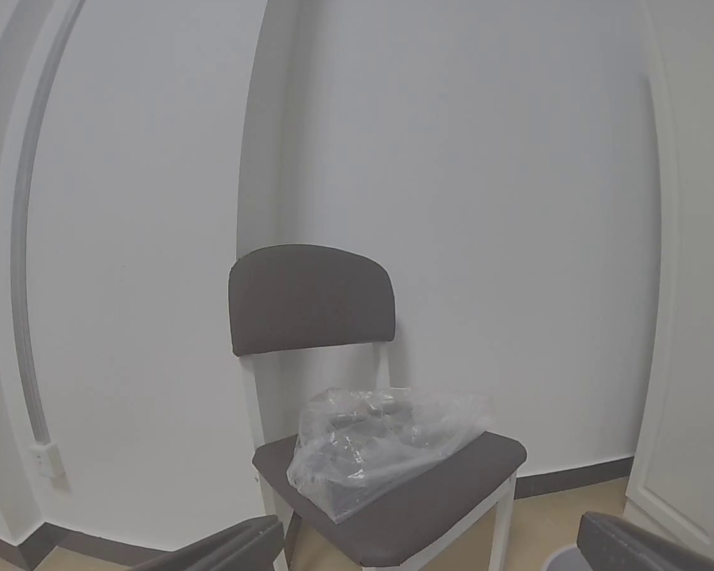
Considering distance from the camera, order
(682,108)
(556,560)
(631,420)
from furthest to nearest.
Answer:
(631,420) → (682,108) → (556,560)

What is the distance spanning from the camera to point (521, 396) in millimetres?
886

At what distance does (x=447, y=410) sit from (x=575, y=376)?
64.9cm

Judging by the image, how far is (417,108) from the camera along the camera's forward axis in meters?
0.913

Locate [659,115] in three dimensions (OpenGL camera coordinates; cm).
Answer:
(81.1, 55.1, -65.8)

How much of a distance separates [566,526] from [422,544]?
80.6 centimetres

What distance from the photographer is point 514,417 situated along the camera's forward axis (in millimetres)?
886

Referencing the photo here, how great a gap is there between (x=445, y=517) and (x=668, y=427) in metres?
0.756

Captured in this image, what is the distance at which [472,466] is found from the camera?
0.432 metres

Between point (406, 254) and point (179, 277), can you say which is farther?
point (406, 254)

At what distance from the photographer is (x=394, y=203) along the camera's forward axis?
0.908 m

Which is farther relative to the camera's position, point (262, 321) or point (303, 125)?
point (303, 125)

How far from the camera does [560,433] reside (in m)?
0.880

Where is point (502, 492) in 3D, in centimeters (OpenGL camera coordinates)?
(24.7, -36.0, -45.6)

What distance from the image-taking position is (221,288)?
0.633 m

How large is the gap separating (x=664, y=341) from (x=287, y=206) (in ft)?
3.594

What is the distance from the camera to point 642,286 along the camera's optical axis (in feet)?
2.886

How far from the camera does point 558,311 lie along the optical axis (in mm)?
889

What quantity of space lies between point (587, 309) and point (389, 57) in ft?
3.269

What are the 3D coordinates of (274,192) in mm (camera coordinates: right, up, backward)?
(-220, 247, -880)

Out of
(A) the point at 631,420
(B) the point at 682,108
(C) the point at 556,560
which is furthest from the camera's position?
(A) the point at 631,420

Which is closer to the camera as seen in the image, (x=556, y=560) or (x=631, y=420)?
(x=556, y=560)

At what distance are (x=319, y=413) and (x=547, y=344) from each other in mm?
760
